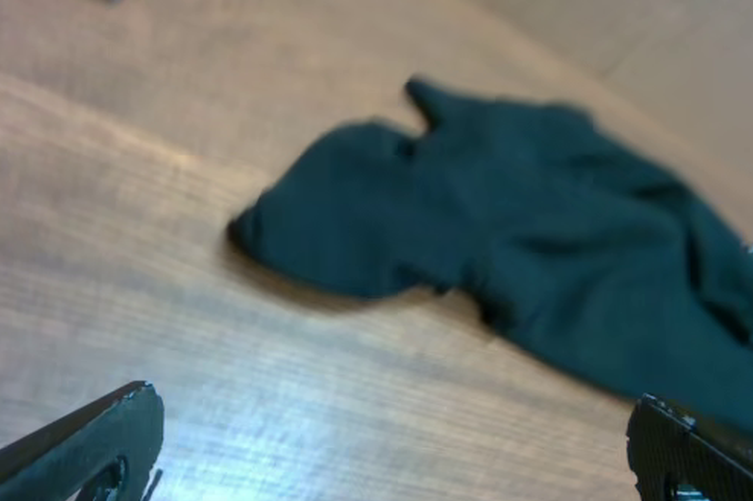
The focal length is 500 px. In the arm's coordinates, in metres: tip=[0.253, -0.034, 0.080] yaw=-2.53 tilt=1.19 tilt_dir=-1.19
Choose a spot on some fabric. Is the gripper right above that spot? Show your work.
Fabric: pixel (508, 209)
Going straight down, the gripper lands at: (244, 499)
Error right in the image ≈ 0.105 m
Error up in the image ≈ 0.148 m
Image right, in the arm's axes = (cos(yaw), sin(yaw)) = (cos(-2.53), sin(-2.53)) = (-0.819, -0.574)
Image up, in the arm's axes = (-sin(yaw), cos(yaw)) = (0.574, -0.819)
Move = error right × image right + error up × image up = 0.105 × (-0.819, -0.574) + 0.148 × (0.574, -0.819) = (-0.001, -0.181) m
Goal = tip + move = (0.253, -0.034) + (-0.001, -0.181) = (0.252, -0.215) m
Length of the move = √((-0.001)² + (-0.181)²) = 0.181 m
Lined up (within 0.02 m)? 0.181 ≥ 0.02, so no
